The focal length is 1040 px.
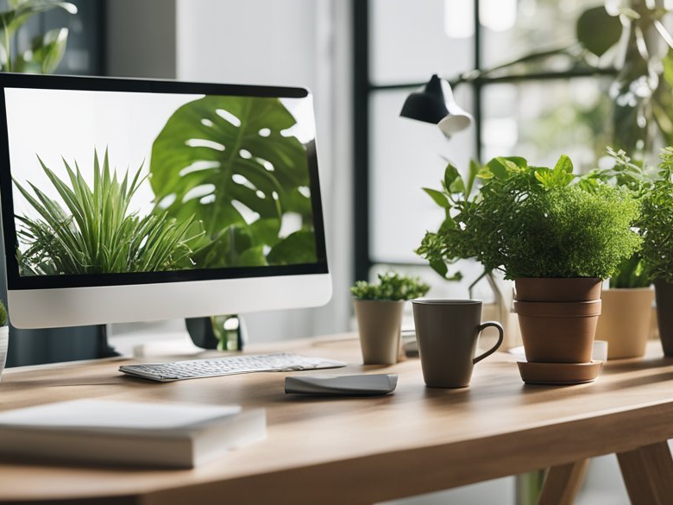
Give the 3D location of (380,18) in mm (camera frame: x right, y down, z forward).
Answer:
(143, -767, 3385)

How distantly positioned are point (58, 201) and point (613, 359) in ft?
3.17

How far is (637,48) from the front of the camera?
235 cm

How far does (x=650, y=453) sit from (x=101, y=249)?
920mm

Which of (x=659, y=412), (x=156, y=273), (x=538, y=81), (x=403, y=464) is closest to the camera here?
(x=403, y=464)

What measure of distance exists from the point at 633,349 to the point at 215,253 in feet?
2.45

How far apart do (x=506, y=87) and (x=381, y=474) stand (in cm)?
215

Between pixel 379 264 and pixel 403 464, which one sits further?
pixel 379 264

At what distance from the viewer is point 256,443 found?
1.11m

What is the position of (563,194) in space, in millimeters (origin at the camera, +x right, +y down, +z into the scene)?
(329, -84, 1496)

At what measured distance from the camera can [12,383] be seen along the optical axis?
62.8 inches

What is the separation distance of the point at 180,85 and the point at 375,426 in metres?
0.84

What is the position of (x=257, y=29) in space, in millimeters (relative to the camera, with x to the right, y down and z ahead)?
(-245, -690, 3210)

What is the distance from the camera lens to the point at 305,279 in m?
1.88

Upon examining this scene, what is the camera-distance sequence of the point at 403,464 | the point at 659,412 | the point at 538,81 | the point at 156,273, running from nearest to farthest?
the point at 403,464, the point at 659,412, the point at 156,273, the point at 538,81

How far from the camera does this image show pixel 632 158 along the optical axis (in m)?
2.17

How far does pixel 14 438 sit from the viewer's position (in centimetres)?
106

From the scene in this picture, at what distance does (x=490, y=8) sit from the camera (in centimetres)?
308

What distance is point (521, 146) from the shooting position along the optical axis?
3012 millimetres

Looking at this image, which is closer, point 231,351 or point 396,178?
point 231,351

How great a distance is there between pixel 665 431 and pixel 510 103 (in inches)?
71.1

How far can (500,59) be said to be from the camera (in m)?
3.05

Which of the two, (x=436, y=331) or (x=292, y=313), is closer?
(x=436, y=331)
